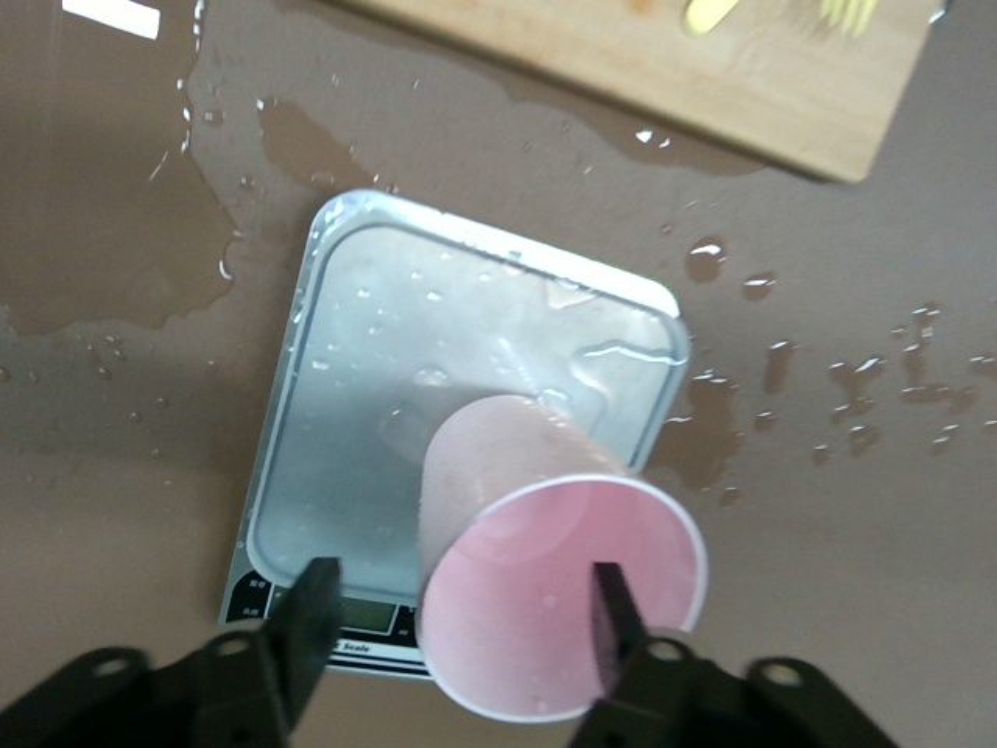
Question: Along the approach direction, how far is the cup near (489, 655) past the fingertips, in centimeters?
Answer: 1.0

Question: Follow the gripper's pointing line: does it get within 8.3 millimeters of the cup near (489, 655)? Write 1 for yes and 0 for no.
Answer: 0

